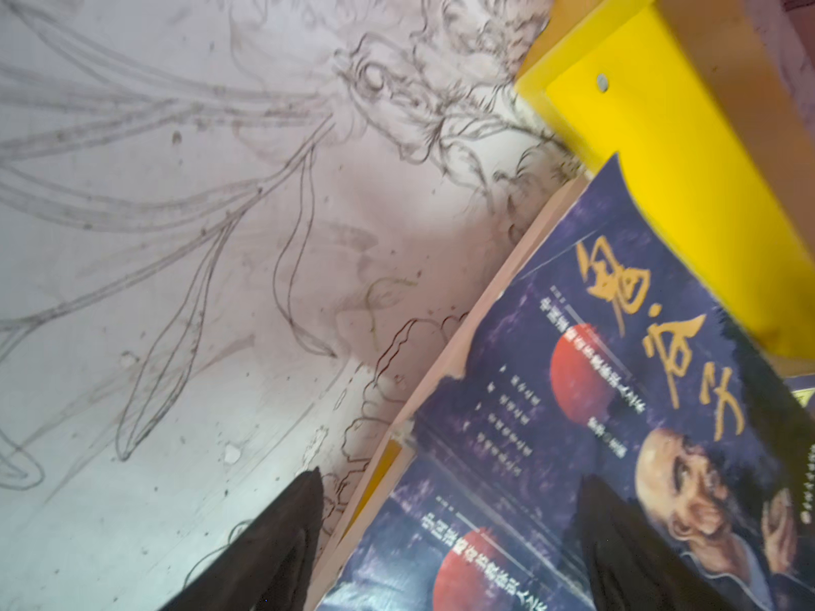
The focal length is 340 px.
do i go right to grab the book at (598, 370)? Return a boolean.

true

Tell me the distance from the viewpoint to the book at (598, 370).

14.9cm

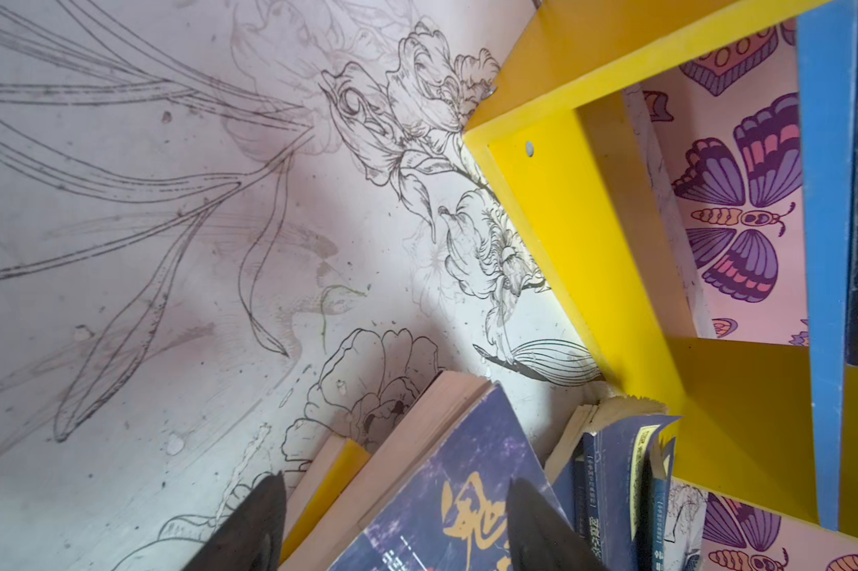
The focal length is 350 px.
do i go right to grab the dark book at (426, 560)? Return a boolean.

true

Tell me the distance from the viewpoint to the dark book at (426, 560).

13.9cm

